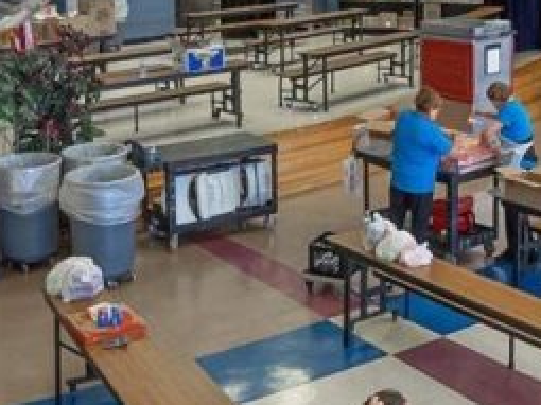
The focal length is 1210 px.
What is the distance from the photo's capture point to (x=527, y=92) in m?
15.2

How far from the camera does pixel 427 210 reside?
892 centimetres

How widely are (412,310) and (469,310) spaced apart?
1.60 metres

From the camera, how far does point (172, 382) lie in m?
5.80

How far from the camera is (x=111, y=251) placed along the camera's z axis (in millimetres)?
8846

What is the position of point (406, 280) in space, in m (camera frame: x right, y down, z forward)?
(0.81, 0.46, 7.15)

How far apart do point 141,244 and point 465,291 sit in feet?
12.5

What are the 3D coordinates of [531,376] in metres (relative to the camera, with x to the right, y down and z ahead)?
(1.54, 1.02, 7.14)

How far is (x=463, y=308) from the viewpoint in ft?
22.1

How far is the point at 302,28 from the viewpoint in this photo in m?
16.8

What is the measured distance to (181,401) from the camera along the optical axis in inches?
220

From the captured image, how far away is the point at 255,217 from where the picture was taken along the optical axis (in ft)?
33.7

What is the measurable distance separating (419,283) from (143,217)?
3.76 metres

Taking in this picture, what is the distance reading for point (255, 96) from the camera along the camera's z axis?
564 inches

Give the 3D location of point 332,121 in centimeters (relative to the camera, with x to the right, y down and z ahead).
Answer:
(63, -83, 1222)

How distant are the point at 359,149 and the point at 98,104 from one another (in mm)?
2836

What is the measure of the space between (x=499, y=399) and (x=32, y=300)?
3569 millimetres

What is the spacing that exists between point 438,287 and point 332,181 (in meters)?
5.01
